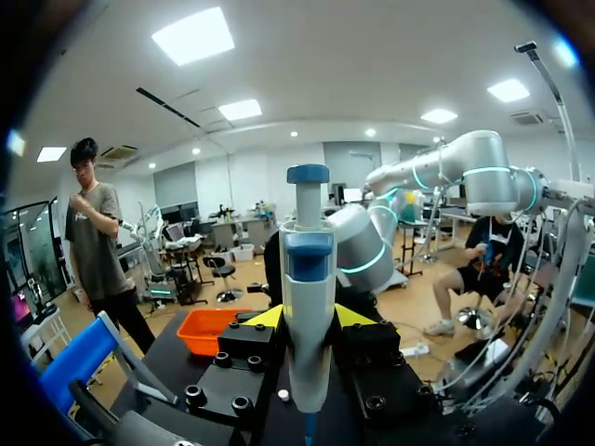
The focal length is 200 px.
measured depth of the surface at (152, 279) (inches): 83
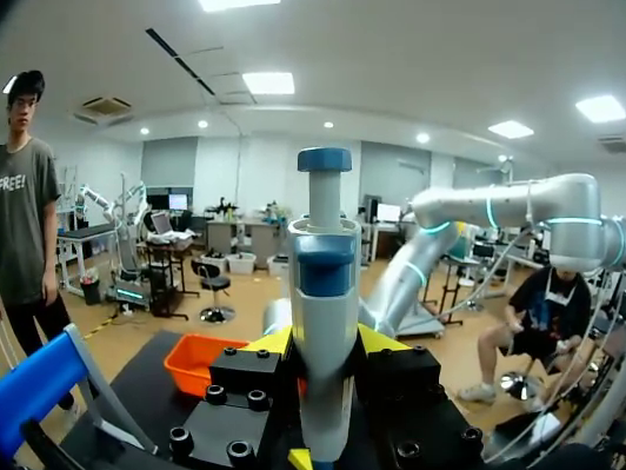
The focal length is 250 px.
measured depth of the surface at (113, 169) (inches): 161
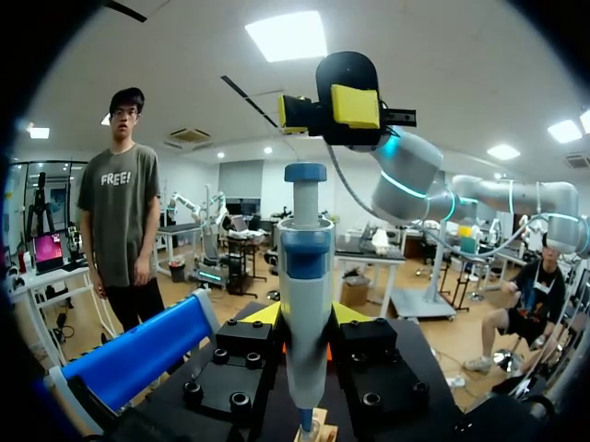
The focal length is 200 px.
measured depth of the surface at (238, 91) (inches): 75
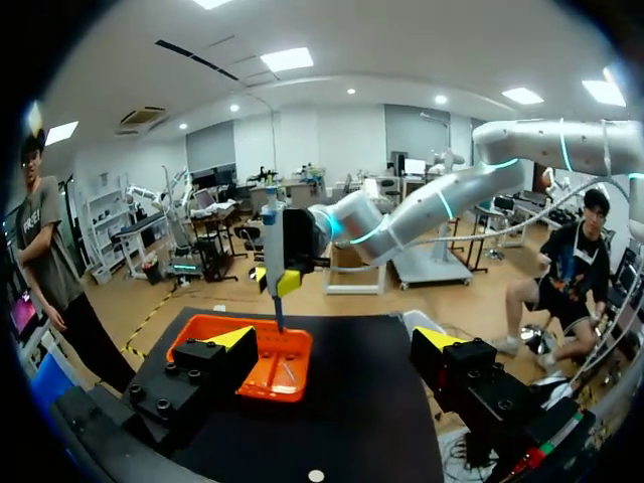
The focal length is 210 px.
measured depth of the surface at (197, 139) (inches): 176
